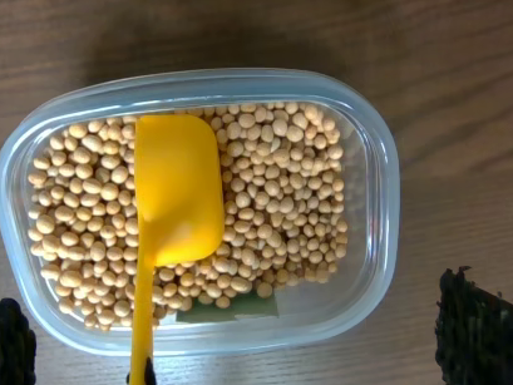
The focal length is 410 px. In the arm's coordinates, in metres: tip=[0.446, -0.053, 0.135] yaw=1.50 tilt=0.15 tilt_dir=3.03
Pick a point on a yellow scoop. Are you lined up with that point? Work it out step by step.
Yellow scoop: at (178, 177)
Where the gripper would land: (220, 222)
Offset right in the image ~ -0.016 m
Offset up in the image ~ 0.018 m
Image right, in the arm's axes = (cos(yaw), sin(yaw)) = (cos(1.50), sin(1.50)) = (0.071, 0.997)
Image up, in the arm's axes = (-sin(yaw), cos(yaw)) = (-0.997, 0.071)
Move = offset right * image right + offset up * image up = -0.016 * (0.071, 0.997) + 0.018 * (-0.997, 0.071) = (-0.019, -0.015) m
Goal = tip + move = (0.446, -0.053) + (-0.019, -0.015) = (0.427, -0.068) m
Distance to move = sqrt((-0.019)**2 + (-0.015)**2) = 0.024 m
Lined up (within 0.02 m)? 0.024 >= 0.02, so no
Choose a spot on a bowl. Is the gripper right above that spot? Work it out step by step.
Bowl: at (320, 309)
Where the gripper would land: (220, 222)
Offset right in the image ~ 0.045 m
Offset up in the image ~ -0.046 m
Image right, in the arm's axes = (cos(yaw), sin(yaw)) = (cos(1.50), sin(1.50)) = (0.071, 0.997)
Image up, in the arm's axes = (-sin(yaw), cos(yaw)) = (-0.997, 0.071)
Move = offset right * image right + offset up * image up = 0.045 * (0.071, 0.997) + (-0.046) * (-0.997, 0.071) = (0.049, 0.042) m
Goal = tip + move = (0.446, -0.053) + (0.049, 0.042) = (0.495, -0.011) m
Distance to move = sqrt(0.049**2 + 0.042**2) = 0.065 m
Lined up (within 0.02 m)? 0.065 >= 0.02, so no
